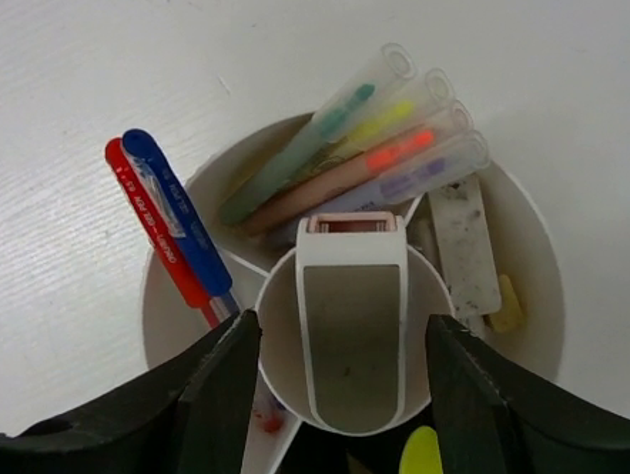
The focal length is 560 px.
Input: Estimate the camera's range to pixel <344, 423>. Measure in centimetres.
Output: approximately 16.3 centimetres
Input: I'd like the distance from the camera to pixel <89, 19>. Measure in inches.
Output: approximately 11.5 inches
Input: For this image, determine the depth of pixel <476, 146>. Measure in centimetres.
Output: approximately 17.1 centimetres
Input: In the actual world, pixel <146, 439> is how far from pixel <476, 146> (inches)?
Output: approximately 5.2 inches
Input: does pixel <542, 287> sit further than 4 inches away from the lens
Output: yes
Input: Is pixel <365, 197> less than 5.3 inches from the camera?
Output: no
